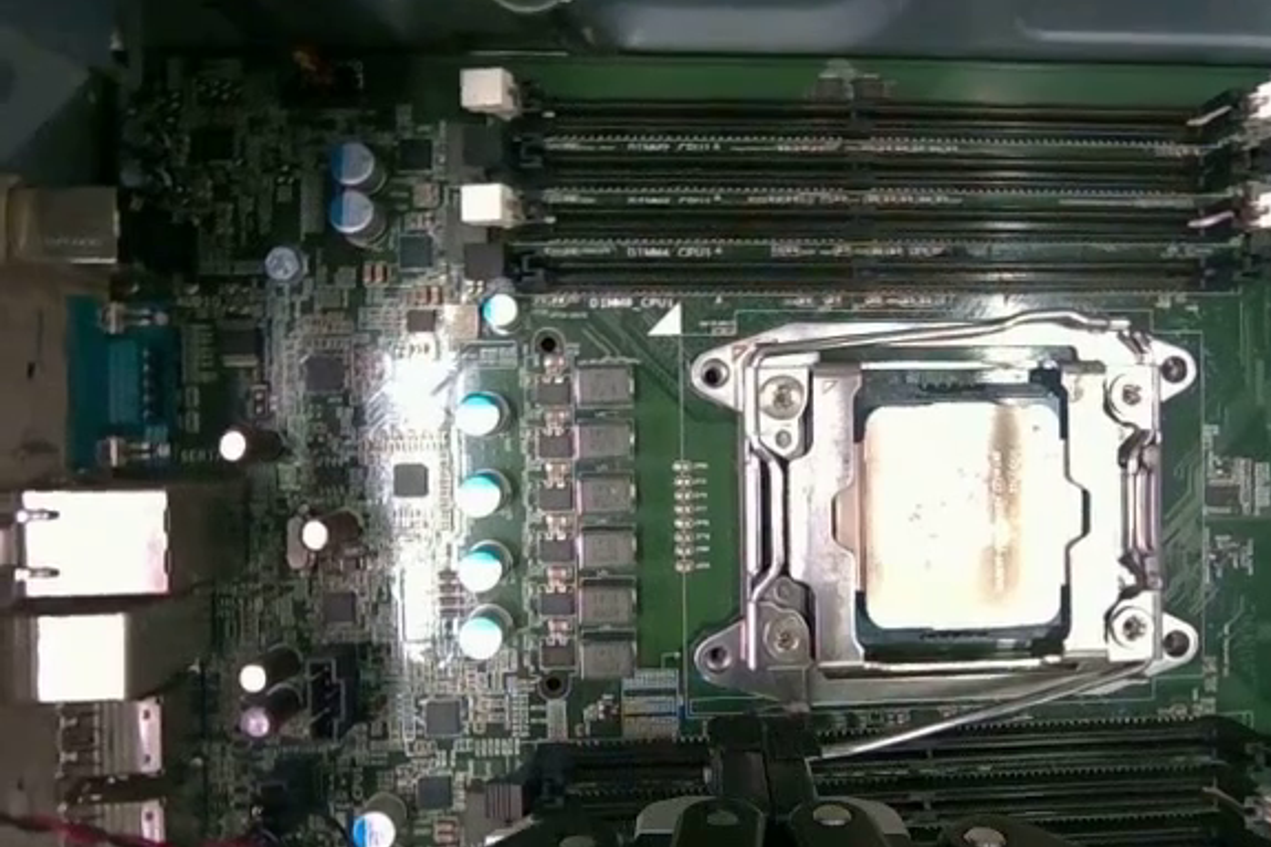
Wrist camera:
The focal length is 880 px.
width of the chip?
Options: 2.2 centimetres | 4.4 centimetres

4.4 centimetres

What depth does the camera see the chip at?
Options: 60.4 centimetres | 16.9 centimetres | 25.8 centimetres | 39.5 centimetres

16.9 centimetres

